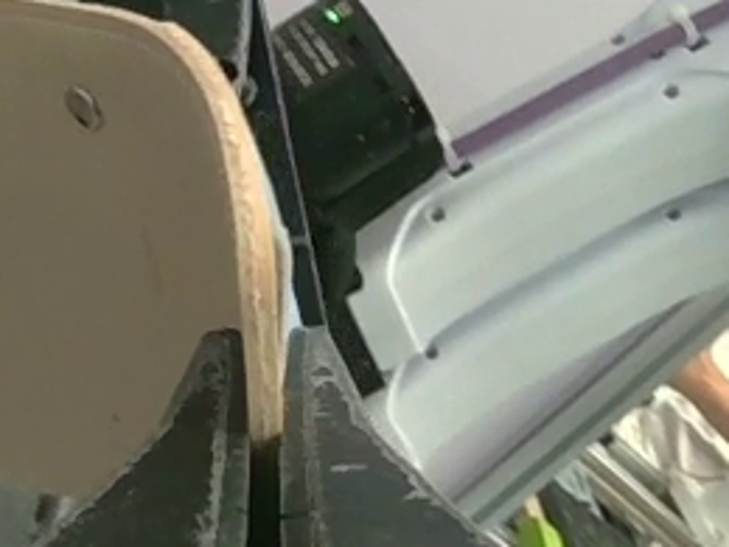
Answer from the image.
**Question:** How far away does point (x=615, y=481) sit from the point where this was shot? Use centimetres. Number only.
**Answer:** 132.7

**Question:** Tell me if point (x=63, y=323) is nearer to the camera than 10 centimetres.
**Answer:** No.

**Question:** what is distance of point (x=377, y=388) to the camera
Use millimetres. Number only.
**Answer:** 446

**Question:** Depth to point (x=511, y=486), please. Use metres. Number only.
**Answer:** 0.822

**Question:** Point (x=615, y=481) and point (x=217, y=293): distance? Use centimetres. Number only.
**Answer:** 122.5

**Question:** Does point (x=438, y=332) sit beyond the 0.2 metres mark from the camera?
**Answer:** Yes.

